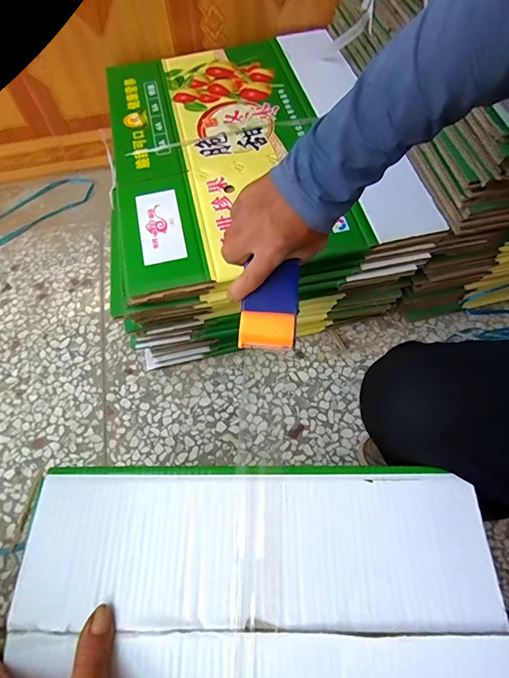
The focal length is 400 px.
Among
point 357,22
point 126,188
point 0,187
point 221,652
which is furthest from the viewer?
point 0,187

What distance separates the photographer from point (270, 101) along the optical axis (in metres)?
0.80

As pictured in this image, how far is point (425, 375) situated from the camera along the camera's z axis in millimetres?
352

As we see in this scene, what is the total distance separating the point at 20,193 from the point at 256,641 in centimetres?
118.7

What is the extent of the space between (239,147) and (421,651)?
2.443 feet

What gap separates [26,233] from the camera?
101.1 cm

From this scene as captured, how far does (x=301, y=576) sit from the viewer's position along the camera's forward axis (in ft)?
1.07

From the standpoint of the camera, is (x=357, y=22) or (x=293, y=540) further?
(x=357, y=22)

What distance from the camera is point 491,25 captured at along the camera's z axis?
10.20 inches

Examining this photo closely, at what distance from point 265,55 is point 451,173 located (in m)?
0.55

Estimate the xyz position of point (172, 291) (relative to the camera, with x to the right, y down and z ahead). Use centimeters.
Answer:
(-12.4, -7.2, 59.9)

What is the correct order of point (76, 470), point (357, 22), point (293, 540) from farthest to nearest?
point (357, 22) > point (76, 470) > point (293, 540)

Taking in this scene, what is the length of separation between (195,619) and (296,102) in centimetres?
85.3

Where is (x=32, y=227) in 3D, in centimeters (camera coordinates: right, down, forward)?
(-56.7, -28.5, 101.9)

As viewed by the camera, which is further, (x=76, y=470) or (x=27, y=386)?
(x=27, y=386)

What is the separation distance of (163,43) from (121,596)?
1.04 metres

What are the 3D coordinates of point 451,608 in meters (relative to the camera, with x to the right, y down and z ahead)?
(0.153, 0.209, 0.309)

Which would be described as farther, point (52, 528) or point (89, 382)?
point (89, 382)

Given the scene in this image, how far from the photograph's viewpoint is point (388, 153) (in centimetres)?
33.4

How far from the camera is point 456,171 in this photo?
584mm

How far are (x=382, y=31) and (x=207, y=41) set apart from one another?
40.1cm

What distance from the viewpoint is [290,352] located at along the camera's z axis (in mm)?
827

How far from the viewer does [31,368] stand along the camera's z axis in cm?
83.1
